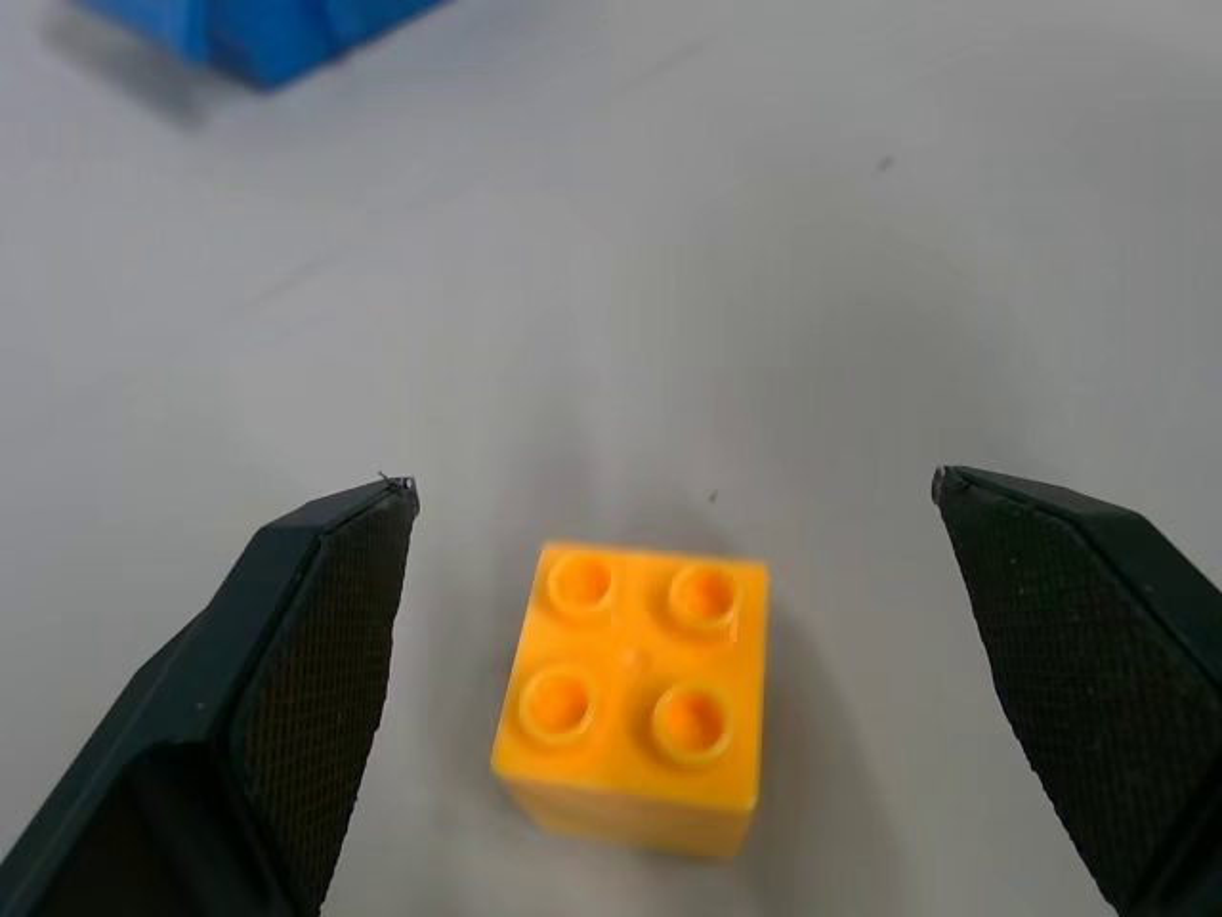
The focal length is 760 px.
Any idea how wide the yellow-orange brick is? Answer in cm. 3.6
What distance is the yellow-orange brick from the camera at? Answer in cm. 10.7
